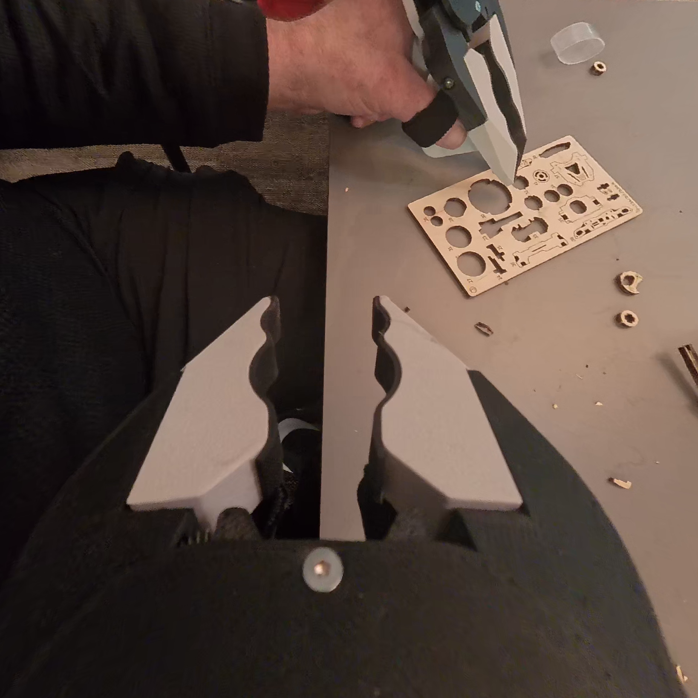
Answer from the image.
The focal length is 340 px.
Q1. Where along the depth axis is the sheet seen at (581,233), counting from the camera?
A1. From where the picture was taken, the sheet seen at (581,233) is about 28 centimeters away.

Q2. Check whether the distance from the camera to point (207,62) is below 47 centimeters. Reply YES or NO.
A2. YES

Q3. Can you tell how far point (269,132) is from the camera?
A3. The camera is separated from point (269,132) by 114 centimeters.

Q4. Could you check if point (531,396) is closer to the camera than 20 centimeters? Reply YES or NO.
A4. NO

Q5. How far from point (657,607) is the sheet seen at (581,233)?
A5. Measured point to point, the sheet seen at (581,233) and point (657,607) are 24 centimeters apart.

